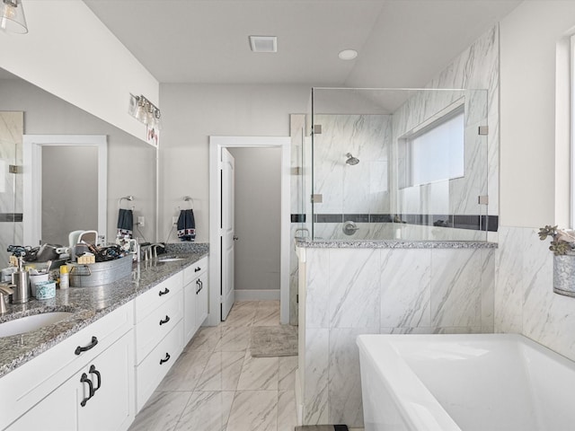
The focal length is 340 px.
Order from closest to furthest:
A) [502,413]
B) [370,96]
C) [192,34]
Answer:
[502,413], [370,96], [192,34]

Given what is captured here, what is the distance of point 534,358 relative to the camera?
1.59m

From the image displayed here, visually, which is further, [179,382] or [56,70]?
[179,382]

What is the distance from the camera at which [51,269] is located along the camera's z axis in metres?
2.07

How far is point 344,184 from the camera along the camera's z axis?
2.20 m

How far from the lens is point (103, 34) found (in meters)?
2.62

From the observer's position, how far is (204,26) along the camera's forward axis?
2627 mm

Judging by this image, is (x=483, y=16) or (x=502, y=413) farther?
(x=483, y=16)

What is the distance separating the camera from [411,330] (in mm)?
2037

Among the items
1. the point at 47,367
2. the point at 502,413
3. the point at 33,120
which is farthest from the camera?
the point at 33,120

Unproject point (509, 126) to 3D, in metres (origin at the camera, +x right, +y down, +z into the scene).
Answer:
(1.25, -0.50, 1.90)

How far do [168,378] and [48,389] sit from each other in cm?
157

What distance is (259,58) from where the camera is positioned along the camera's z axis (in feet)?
10.4

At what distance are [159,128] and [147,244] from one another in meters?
1.21

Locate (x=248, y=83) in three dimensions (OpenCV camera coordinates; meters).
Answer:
(-0.43, -1.47, 3.75)

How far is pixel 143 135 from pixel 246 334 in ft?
7.51

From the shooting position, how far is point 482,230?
212cm

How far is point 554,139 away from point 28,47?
2728 mm

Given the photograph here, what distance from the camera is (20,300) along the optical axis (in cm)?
160

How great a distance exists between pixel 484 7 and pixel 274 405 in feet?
8.89

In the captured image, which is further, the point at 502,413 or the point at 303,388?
the point at 303,388

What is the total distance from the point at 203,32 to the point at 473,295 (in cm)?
274

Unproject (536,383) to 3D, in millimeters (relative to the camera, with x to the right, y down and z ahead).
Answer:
(1147, 775, 1554)
